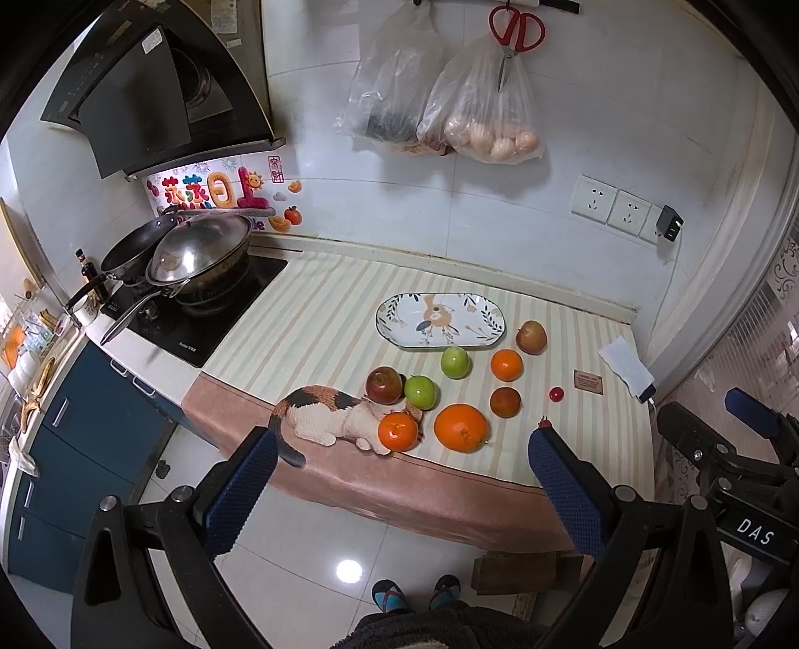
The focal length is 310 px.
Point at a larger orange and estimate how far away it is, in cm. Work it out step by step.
Location: (459, 427)
Edges: (444, 445), (478, 411)
Apparent size = √((478 − 444)² + (445 − 411)²) = 48 px
Real size ≈ 7.5 cm
Distance from the camera = focal length × real size / apparent size = 310 × 7.5 / 48 = 48.4 cm
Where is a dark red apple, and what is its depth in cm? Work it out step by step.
Location: (384, 384)
Edges: (365, 385), (403, 385)
Apparent size = 403 − 365 = 38 px
Real size ≈ 6.4 cm
Distance from the camera = focal length × real size / apparent size = 310 × 6.4 / 38 = 52.2 cm
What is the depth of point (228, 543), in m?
0.069
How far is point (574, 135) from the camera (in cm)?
42.3
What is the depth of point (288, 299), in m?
0.718
